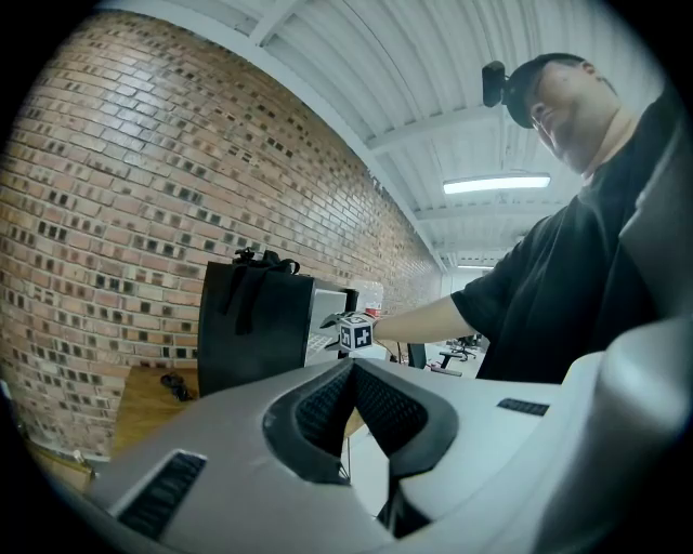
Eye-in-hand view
Which is closest to the camera between the point at x=473, y=158 and the point at x=280, y=295? Answer in JSON.
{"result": "point at x=280, y=295"}
how far away is the point at x=351, y=282 from the camera in this shot
Measure in feet. A rough figure will do. Answer in JSON.
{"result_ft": 4}
Now find how far the fridge at x=256, y=325 is from the point at x=345, y=124. Measure in feet. A rough figure will do. Answer in JSON.
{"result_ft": 6}
How far does the fridge at x=256, y=325 lie from the point of view of this shot (feet)? A rough figure will do. Answer in JSON.
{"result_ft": 1}
Next, the distance between the point at x=473, y=158 and the point at x=408, y=236. Measure in feet. A rough figure will do. Answer in JSON.
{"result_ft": 5}
How far into the scene is the point at x=384, y=181, counting from the camera (feet)? A rough figure will do. Answer in JSON.
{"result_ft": 6}
